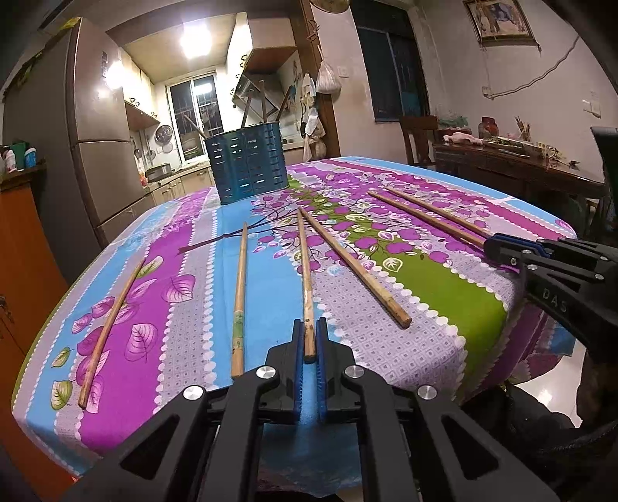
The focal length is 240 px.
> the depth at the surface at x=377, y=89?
Estimated at 59.1 in.
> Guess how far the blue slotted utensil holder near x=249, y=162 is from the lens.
It's about 16.6 in away.
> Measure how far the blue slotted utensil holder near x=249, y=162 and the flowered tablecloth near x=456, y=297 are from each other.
It's about 16.4 in.
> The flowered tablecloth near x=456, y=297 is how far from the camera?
5.3 in or so.
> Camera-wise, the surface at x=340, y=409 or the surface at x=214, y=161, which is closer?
The surface at x=340, y=409 is nearer the lens.
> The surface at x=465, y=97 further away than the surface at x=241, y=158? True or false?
true
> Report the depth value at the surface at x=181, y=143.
Roughly 113.7 in from the viewpoint.
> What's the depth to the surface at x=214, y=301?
Depth: 7.0 in.
